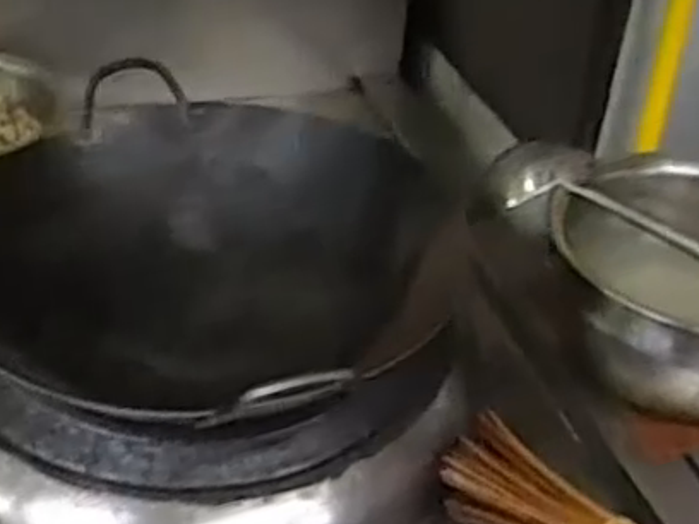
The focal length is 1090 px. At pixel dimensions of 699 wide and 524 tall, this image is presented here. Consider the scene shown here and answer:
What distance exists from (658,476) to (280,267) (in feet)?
1.29

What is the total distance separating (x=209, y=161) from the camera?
43.35 inches

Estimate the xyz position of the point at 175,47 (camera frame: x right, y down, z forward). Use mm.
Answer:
(-282, -349, 1777)

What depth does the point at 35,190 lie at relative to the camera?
1024 millimetres

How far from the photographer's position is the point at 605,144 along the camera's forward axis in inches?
49.92

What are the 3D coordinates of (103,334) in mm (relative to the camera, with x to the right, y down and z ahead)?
(-232, 69, 1036)

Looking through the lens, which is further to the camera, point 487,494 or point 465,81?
point 465,81

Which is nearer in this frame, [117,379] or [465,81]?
[117,379]

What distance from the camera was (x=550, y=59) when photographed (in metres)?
1.30

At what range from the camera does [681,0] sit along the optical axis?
45.56 inches

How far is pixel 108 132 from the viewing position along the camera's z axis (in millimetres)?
1072

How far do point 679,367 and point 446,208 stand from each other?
0.26m

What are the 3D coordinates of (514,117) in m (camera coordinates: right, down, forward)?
(0.211, -0.184, 1.382)

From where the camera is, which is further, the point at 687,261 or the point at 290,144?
the point at 290,144

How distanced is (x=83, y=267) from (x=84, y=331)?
6.4cm

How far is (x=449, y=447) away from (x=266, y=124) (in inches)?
14.72

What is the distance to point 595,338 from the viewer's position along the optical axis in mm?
1032

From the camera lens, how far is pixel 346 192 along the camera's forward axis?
3.356 feet

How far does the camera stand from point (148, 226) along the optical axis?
1103 mm

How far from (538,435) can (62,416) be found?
497mm

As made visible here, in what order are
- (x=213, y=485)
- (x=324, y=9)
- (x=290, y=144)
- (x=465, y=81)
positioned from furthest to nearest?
(x=324, y=9)
(x=465, y=81)
(x=290, y=144)
(x=213, y=485)

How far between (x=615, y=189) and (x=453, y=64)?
0.49 m

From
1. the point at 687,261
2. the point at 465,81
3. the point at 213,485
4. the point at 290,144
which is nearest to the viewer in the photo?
the point at 213,485
